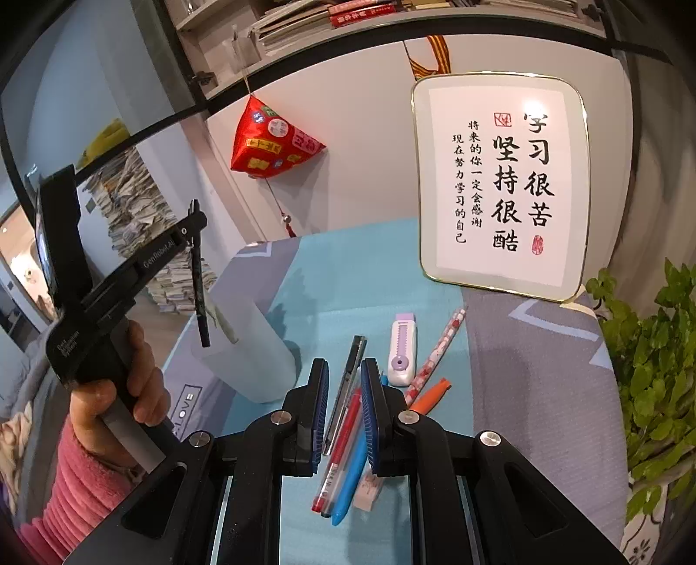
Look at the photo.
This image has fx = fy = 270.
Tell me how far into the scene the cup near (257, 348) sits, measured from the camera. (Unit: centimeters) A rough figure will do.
I'd estimate 22 centimeters.
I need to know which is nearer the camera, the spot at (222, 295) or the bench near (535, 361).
The bench near (535, 361) is nearer.
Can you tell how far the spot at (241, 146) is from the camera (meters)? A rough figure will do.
0.43 meters, roughly.
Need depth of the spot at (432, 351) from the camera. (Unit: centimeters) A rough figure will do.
24 centimeters or so.
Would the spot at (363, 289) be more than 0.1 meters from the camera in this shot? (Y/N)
Y
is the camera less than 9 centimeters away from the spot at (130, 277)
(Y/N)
N
